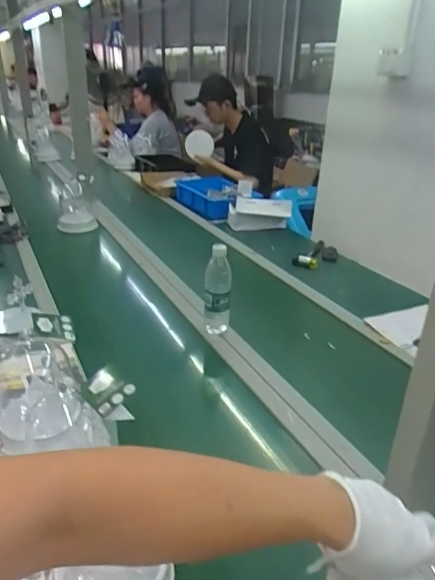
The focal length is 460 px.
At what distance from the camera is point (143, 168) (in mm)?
2786

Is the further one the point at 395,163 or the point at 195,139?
the point at 195,139

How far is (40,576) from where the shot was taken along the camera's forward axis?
1.954 feet

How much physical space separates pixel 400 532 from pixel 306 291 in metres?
1.00

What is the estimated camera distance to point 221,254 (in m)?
1.07

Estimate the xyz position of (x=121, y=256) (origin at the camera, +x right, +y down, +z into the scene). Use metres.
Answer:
(-0.389, -0.134, 1.846)

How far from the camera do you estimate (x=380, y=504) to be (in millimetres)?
419

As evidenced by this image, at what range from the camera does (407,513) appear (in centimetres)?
42.7

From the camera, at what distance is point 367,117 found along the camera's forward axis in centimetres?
161.4

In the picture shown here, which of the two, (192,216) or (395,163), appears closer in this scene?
(395,163)

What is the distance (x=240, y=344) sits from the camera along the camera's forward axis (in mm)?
1120

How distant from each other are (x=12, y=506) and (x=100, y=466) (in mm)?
55

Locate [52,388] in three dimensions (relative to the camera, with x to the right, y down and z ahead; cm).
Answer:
(-31.4, 18.6, 86.5)

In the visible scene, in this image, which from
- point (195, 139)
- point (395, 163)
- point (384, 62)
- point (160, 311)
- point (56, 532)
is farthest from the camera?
point (195, 139)

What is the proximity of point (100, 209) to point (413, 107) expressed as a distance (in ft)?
4.30

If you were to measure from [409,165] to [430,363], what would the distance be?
140.8cm

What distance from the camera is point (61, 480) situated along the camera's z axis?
287mm

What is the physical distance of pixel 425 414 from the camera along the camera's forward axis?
1.813 ft

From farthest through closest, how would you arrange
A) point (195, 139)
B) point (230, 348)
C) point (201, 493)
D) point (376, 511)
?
1. point (195, 139)
2. point (230, 348)
3. point (376, 511)
4. point (201, 493)

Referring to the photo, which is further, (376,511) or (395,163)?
(395,163)

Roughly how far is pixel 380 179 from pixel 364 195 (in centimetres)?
8.5

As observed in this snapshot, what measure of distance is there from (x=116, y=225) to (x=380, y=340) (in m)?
1.12

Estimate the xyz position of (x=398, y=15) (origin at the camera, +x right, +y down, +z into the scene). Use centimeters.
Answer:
(55.3, -83.9, 139.0)
